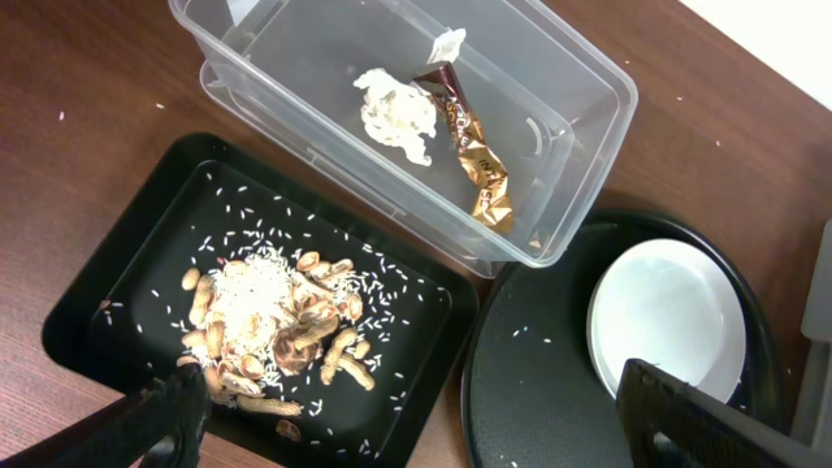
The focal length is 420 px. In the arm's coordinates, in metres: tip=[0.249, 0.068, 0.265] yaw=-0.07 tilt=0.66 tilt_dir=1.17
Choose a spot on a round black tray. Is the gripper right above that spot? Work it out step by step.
Round black tray: pixel (538, 404)
Where the gripper would land: (335, 324)
Gap right in the image ≈ 0.193 m
Gap up in the image ≈ -0.076 m
Image right, in the arm's axes = (cos(yaw), sin(yaw)) = (cos(-0.07), sin(-0.07)) = (0.998, -0.070)
Image up, in the arm's axes = (-sin(yaw), cos(yaw)) = (0.070, 0.998)
Move = gap right × image right + gap up × image up = 0.193 × (0.998, -0.070) + (-0.076) × (0.070, 0.998) = (0.187, -0.089) m
Target = tip + move = (0.249, 0.068) + (0.187, -0.089) = (0.436, -0.021) m
Length of the move = √(0.187² + (-0.089)²) = 0.207 m
Lined up (within 0.02 m)? 0.207 ≥ 0.02, so no
